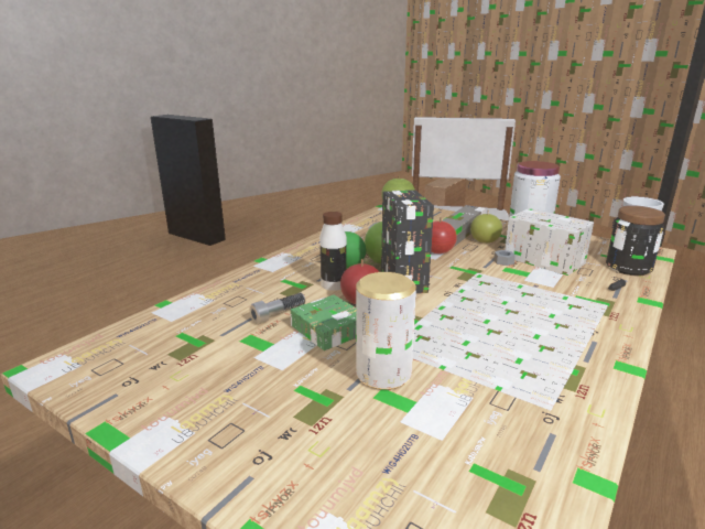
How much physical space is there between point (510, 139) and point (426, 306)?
1571 millimetres

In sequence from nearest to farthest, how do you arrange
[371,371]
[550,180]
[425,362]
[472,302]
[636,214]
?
1. [371,371]
2. [425,362]
3. [472,302]
4. [636,214]
5. [550,180]

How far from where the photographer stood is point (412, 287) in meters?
0.544

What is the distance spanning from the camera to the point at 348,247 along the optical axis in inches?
33.58

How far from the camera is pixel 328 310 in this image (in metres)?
0.693

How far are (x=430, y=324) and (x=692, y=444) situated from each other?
1.329 meters

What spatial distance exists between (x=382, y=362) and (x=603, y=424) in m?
0.236

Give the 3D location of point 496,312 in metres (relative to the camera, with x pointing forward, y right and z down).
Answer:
(0.742, 0.213, 0.071)

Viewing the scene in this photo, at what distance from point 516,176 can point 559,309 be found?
34.6 cm

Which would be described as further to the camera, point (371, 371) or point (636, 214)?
point (636, 214)

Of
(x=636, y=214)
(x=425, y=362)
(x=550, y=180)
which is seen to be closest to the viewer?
(x=425, y=362)

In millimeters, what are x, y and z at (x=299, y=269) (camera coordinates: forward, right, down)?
(892, -95, 9)

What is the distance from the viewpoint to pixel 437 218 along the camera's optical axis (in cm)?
115.9

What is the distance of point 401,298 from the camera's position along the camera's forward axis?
0.527 metres

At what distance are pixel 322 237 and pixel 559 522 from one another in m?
0.504

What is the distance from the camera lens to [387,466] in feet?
1.534

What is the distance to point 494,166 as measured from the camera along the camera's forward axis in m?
2.171

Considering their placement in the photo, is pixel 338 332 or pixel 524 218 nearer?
pixel 338 332

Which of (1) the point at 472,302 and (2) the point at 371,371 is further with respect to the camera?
(1) the point at 472,302

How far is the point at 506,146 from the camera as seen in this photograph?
83.42 inches

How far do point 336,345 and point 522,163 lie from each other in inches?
23.18

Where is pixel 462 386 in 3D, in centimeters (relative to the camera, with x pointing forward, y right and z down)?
(58.0, 12.7, 14.1)

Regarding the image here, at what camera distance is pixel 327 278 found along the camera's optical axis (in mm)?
806
